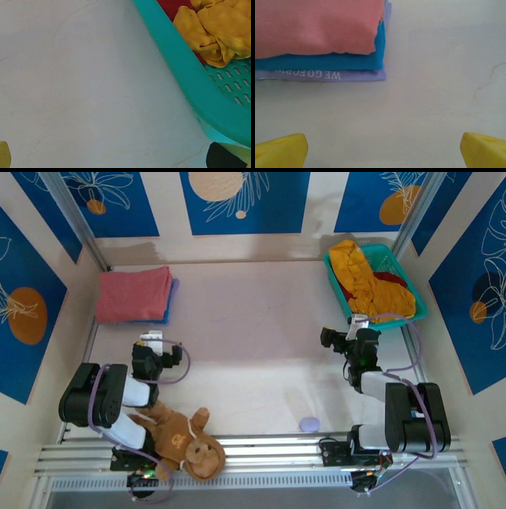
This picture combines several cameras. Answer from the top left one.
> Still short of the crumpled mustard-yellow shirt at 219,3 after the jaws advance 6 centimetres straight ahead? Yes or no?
Yes
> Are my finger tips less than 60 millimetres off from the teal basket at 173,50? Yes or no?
No
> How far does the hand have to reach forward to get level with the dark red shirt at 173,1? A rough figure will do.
~17 centimetres
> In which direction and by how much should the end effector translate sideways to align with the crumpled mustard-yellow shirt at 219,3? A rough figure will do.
Right by 11 centimetres
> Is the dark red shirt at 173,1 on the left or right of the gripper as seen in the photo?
Right
